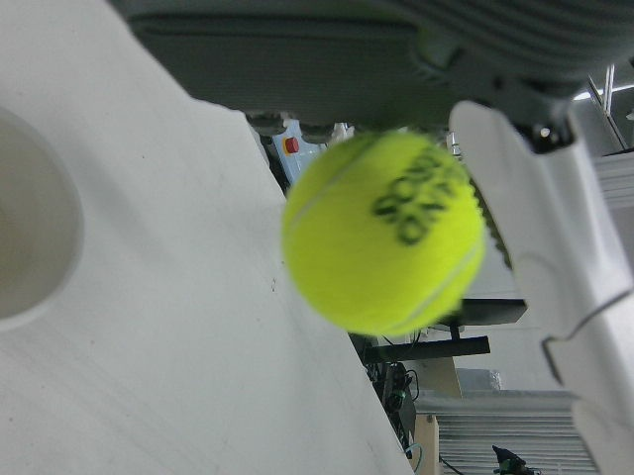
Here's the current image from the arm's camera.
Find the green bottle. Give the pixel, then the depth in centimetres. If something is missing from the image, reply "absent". absent
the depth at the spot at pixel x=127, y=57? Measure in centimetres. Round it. 40
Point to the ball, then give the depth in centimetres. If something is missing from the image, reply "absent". x=384, y=232, 16 cm
